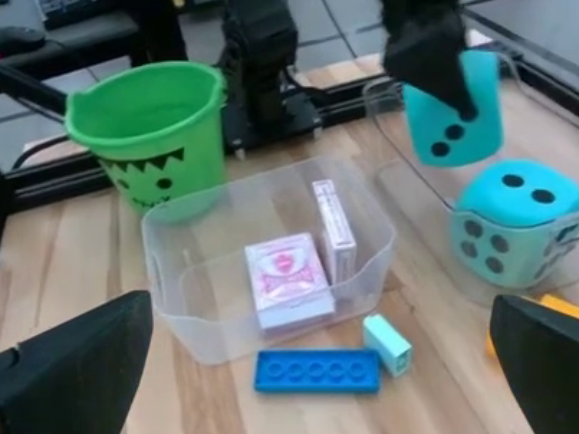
[request] Which object, point (561, 112) or point (194, 352), has more distance to the camera?
[reply] Point (561, 112).
[request] Which object, point (558, 325) or point (2, 232), has more distance to the camera?
[reply] Point (2, 232).
[request] Which object, point (299, 145) or point (323, 226), has more distance to the camera?
[reply] Point (299, 145).
[request] How far away does point (512, 200) sit from the point where this was shot? I need it in inches.
[reply] Around 15.0 inches.
[request] what is distance between point (2, 232) and point (558, 325)
I need it in inches.
[reply] Roughly 24.7 inches.
